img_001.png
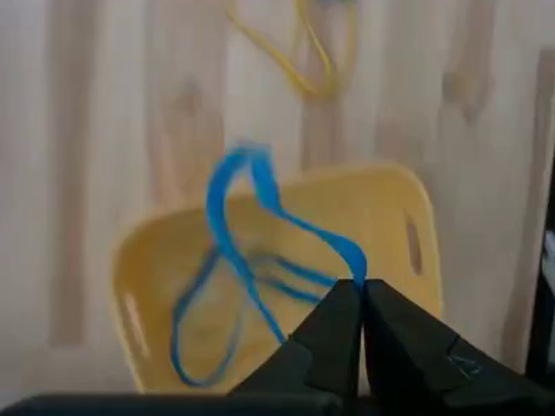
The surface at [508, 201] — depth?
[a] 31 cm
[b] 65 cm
a
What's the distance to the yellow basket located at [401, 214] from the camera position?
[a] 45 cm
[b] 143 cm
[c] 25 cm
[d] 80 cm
c
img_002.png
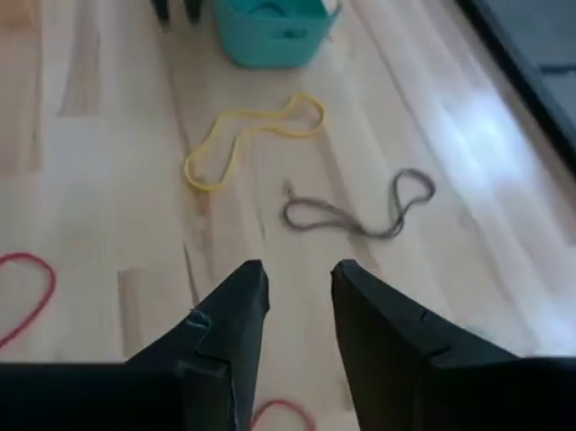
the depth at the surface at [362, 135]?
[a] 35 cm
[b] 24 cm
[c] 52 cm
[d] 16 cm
a
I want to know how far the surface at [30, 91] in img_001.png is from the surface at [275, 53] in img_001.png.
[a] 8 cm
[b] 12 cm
b
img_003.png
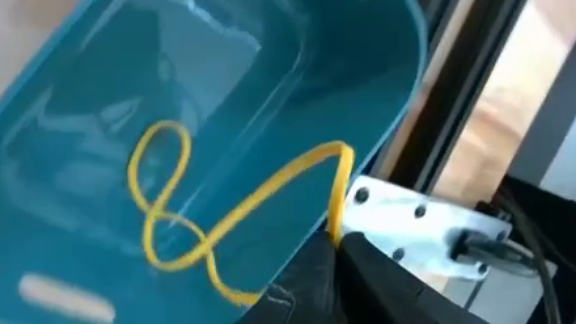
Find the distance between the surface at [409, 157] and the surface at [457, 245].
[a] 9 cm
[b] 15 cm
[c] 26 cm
a
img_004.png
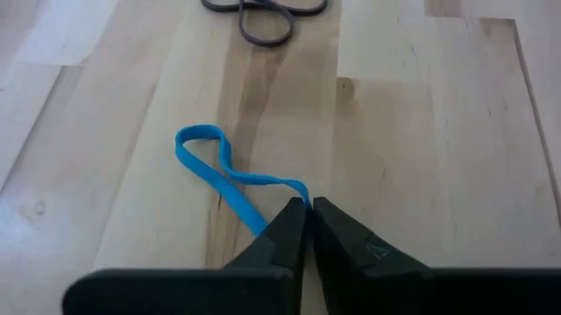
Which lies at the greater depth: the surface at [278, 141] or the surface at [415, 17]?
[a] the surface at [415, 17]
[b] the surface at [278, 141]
a
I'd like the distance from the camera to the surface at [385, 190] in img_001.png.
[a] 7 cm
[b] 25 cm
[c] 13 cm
b
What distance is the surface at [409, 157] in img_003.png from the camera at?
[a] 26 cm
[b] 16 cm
a
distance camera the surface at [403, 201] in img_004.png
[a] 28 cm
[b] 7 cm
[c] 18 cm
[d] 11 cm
d
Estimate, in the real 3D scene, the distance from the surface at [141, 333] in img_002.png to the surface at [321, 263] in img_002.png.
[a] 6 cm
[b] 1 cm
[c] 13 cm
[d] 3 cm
c
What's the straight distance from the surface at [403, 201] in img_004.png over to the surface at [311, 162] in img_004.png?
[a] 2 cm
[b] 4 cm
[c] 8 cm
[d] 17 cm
b
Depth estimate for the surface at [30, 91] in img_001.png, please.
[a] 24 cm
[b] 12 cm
a
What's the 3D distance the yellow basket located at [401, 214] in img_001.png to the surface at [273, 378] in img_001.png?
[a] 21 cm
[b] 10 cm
a
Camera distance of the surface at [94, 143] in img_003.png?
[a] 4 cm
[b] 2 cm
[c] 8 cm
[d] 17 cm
d
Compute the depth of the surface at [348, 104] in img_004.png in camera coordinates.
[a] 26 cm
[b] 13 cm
b
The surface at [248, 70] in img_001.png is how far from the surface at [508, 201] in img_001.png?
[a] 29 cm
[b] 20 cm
b
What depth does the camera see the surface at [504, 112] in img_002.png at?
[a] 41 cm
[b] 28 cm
a
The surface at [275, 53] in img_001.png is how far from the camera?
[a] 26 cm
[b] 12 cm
a
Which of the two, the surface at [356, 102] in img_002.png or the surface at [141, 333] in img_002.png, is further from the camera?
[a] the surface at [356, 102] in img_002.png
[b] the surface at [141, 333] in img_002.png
a
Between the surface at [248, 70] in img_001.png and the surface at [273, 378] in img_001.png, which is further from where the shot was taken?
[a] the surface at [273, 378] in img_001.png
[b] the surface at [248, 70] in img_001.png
b
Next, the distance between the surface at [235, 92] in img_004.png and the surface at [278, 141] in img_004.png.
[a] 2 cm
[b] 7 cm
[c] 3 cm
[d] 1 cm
c
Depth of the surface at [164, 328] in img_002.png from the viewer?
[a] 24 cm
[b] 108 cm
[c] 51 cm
a
